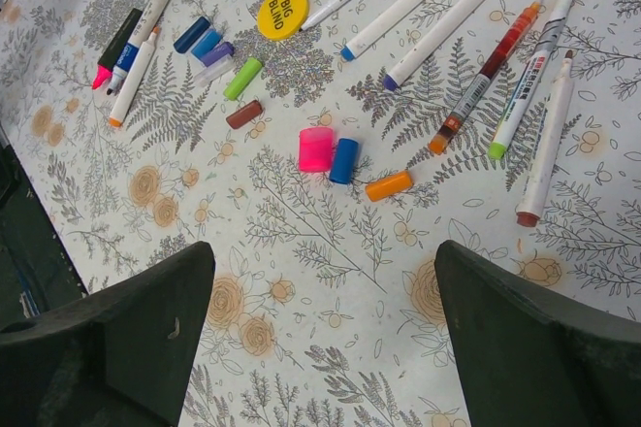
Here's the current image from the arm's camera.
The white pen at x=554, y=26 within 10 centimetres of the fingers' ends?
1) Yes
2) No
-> 2
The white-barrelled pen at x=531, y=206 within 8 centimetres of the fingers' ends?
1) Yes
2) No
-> 2
